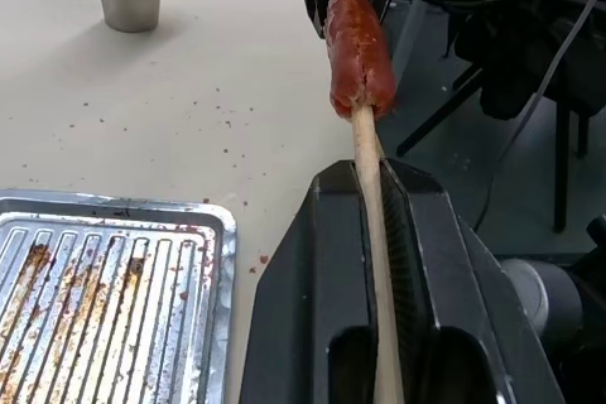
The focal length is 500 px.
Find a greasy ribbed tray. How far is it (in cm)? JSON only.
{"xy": [81, 307], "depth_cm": 23.3}
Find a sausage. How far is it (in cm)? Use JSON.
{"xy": [355, 41], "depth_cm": 12.9}
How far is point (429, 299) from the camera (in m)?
0.06
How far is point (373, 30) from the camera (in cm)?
13.6
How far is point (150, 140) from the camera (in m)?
0.34
